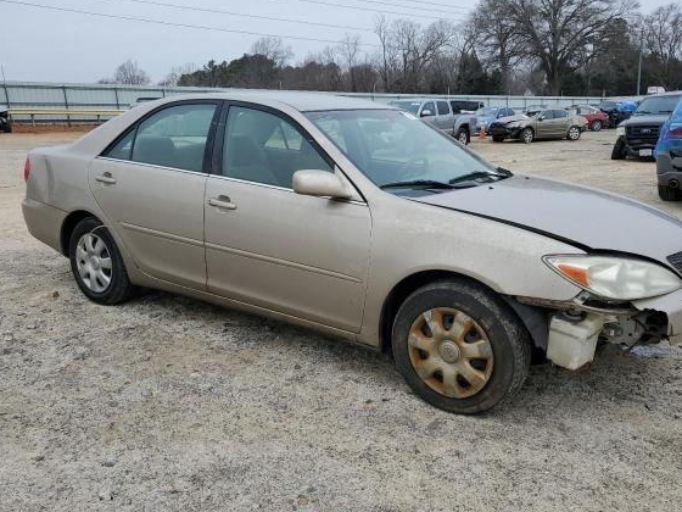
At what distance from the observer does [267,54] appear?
232 ft

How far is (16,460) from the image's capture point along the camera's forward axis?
2.79 metres

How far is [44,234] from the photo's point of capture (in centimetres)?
489

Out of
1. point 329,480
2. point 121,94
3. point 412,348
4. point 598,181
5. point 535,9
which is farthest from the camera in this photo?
point 535,9

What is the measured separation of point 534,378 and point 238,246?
186cm

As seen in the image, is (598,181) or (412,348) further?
(598,181)

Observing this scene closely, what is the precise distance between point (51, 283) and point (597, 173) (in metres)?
11.8

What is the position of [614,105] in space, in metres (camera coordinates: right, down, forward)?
(18.34, -10.09, 41.13)

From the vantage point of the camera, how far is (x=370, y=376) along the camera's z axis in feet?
11.7

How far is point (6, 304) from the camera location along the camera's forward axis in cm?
476

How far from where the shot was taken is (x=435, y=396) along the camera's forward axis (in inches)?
123

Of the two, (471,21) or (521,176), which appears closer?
(521,176)

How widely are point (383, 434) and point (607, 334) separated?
1.14 m

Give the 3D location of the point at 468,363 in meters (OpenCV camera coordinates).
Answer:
(0.61, 0.52, 2.98)

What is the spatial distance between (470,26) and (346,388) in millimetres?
75476

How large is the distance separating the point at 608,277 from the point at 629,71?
82820 mm

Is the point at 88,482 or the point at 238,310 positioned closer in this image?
the point at 88,482

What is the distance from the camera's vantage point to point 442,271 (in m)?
3.01

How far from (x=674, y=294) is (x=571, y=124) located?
2679 centimetres

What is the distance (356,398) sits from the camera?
3312 mm

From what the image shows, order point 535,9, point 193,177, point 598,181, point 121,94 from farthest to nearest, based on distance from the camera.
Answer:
point 535,9 > point 121,94 > point 598,181 > point 193,177

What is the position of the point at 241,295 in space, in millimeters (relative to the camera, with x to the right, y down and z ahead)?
(-600, 239, 3786)

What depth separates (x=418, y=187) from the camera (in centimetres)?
339
